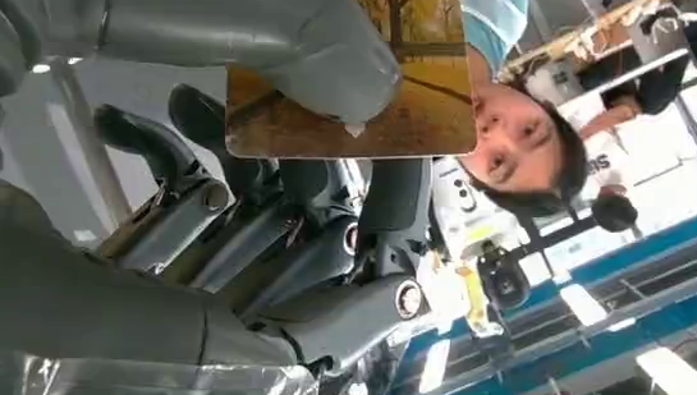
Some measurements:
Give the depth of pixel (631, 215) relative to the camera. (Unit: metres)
2.879
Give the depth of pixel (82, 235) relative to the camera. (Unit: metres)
1.447
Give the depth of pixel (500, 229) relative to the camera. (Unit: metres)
2.012
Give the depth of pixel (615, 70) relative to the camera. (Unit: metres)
2.661
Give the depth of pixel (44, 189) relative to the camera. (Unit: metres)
1.418
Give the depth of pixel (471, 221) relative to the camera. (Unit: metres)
2.020
